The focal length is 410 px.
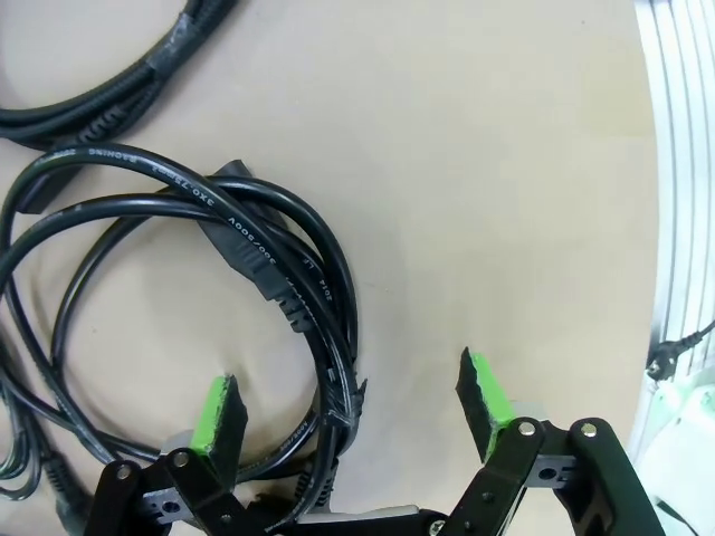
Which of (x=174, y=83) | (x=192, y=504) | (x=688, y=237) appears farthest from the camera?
(x=688, y=237)

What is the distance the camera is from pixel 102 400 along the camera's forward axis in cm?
15.4

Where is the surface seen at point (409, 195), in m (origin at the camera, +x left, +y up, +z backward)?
(-0.018, 0.027, -0.138)

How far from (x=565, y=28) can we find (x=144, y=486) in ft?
0.684

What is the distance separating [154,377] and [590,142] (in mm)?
202

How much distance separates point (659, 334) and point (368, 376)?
0.358 m

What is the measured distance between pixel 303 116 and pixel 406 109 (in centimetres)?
3.5

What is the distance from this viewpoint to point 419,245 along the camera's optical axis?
0.144 meters

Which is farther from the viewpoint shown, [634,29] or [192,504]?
[634,29]

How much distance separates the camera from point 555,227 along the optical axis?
0.145 m

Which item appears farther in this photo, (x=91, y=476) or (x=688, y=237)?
(x=688, y=237)

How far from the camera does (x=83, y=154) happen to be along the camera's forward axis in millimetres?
98

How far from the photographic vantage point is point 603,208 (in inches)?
5.68

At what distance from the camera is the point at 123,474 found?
0.281 ft

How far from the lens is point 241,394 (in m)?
0.156

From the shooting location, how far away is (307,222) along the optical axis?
123 mm

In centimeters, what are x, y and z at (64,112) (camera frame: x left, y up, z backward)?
(10.4, 5.7, -10.8)

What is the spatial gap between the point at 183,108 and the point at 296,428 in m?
0.133

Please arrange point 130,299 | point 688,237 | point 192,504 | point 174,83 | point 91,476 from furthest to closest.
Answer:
1. point 688,237
2. point 91,476
3. point 130,299
4. point 174,83
5. point 192,504

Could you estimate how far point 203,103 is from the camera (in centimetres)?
12.4

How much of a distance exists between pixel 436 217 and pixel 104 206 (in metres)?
0.111

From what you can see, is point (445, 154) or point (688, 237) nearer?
point (445, 154)

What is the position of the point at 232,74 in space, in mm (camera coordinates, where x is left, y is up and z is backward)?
(43, 68, -122)
